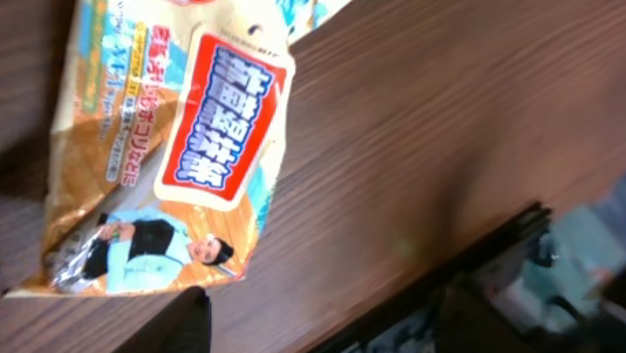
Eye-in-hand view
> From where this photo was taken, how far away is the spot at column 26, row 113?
Approx. 8.2 inches.
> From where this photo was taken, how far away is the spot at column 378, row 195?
Approx. 14.1 inches.
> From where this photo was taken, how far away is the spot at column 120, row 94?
Approx. 7.7 inches.
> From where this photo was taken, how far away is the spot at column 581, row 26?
Approx. 14.7 inches.
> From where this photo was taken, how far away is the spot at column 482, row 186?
Approx. 16.7 inches.
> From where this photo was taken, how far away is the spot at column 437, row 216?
Approx. 16.3 inches.
